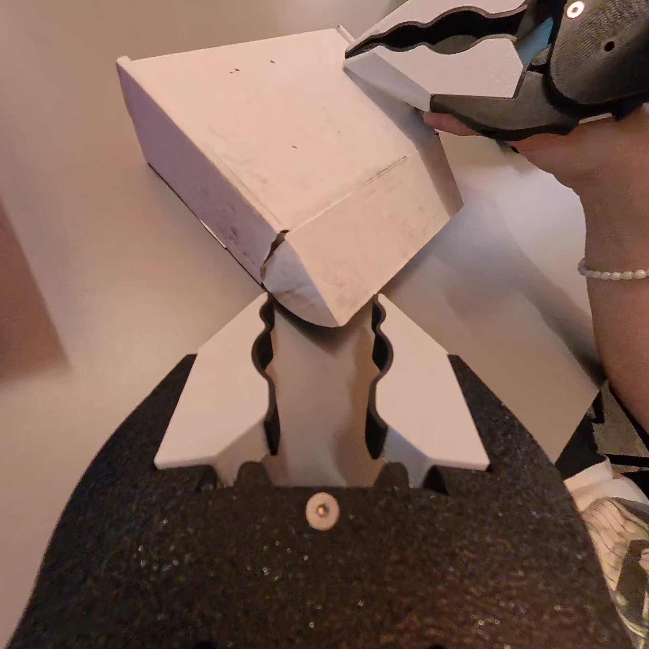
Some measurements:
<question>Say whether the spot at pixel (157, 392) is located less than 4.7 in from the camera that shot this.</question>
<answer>yes</answer>
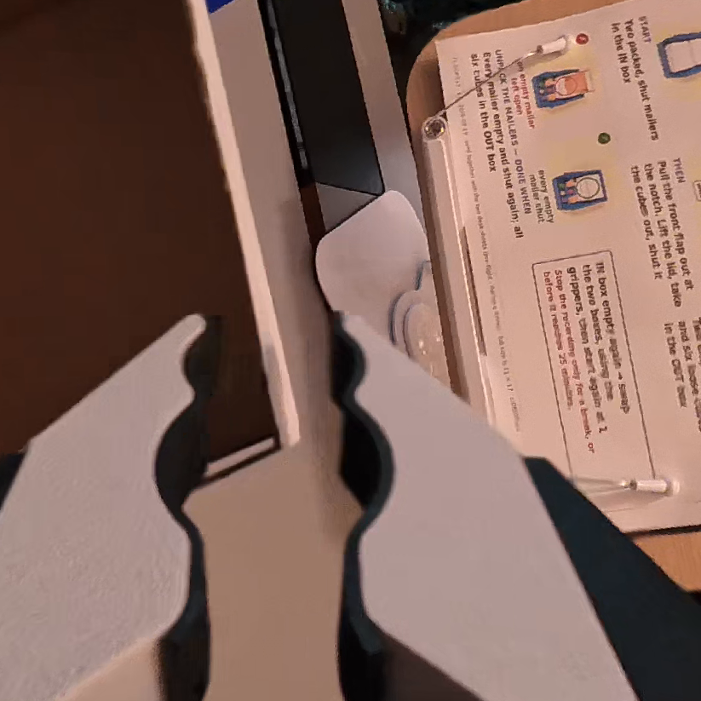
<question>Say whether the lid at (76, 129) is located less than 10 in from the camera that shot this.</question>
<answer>yes</answer>
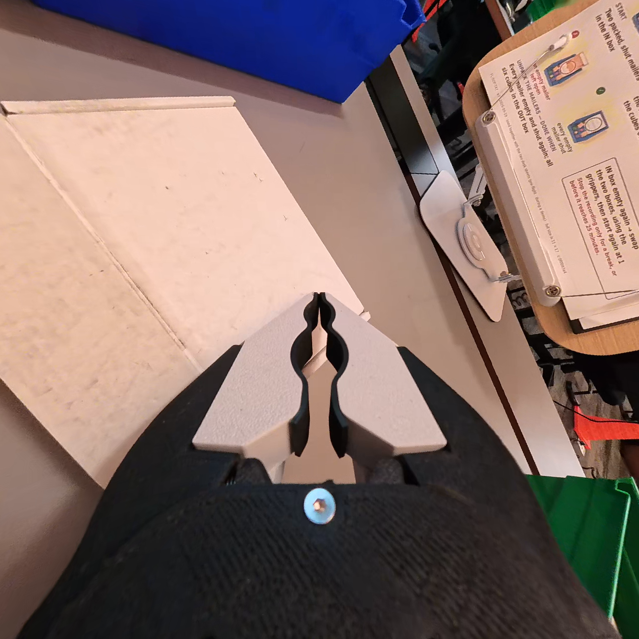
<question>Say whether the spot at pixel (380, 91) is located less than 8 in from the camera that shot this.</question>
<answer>no</answer>
